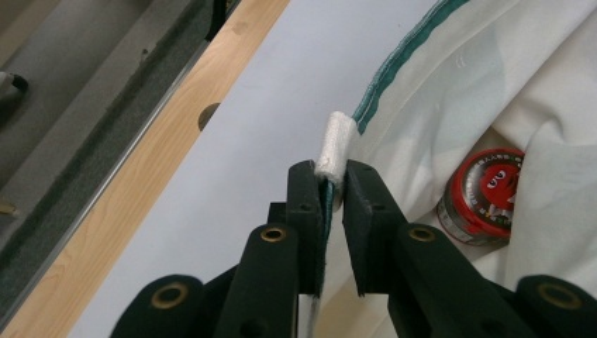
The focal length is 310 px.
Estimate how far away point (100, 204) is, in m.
0.391
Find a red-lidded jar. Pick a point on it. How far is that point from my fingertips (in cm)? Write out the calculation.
Where the fingertips would meet: at (326, 186), depth ≈ 11.2 cm
Red-lidded jar: at (475, 206), depth ≈ 21.5 cm
Ahead = object depth - fingertip depth = 21.5 - 11.2 = 10.3 cm
Right of the fingertips ≈ 11.5 cm
Down from the fingertips ≈ 2.0 cm
Distance = √(ahead² + right² + down²) = √(10.3² + 11.5² + 2.0²) = 15.6 cm
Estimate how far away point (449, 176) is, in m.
0.223
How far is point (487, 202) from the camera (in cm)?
21.3
